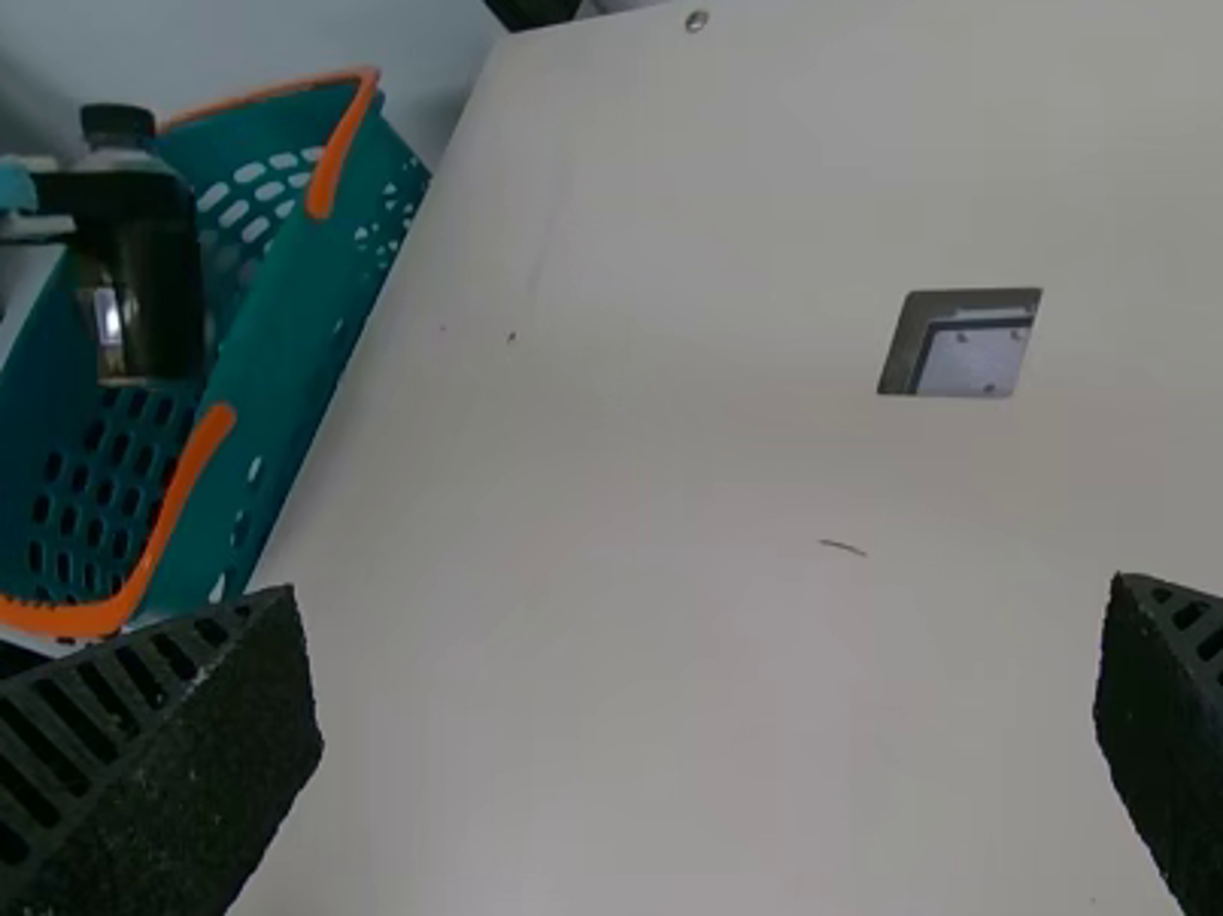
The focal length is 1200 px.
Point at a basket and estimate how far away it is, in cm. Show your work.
Pixel: (98, 508)
Opposite edges: (39, 635), (319, 76)
Size in pixels = √((319 - 39)² + (635 - 76)²) = 625 px
Actual size ≈ 39.6 cm
Depth = focal length · actual size / size in pixels = 1200 · 39.6 / 625 = 76.0 cm
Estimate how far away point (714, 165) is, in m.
0.608
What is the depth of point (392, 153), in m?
0.738
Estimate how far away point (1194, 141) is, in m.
0.472
